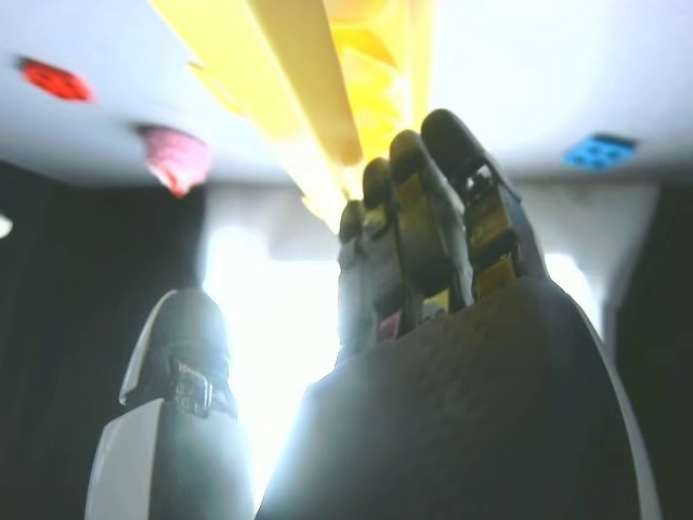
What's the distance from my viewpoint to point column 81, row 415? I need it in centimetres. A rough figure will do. 55 cm.
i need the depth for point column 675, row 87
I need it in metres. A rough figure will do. 0.23 m.
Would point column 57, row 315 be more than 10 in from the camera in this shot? Yes.
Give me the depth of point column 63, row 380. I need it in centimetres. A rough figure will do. 56 cm.
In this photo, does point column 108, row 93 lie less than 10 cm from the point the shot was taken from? No.
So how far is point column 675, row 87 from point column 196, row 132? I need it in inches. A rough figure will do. 16 in.
